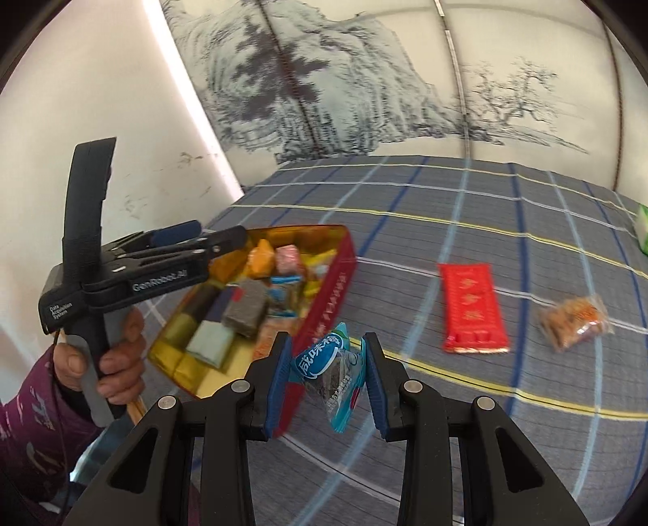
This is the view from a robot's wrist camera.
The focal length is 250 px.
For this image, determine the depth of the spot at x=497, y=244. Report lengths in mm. The depth is 262 mm.
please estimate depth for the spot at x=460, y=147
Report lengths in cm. Depth: 56.2 cm.
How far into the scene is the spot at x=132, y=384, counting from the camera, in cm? Maybe 13.9 cm.
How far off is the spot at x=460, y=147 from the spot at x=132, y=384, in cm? Roughly 81.5 cm in a straight line.
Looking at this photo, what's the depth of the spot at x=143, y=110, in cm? 67.7 cm.
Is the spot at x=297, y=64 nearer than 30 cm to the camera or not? No
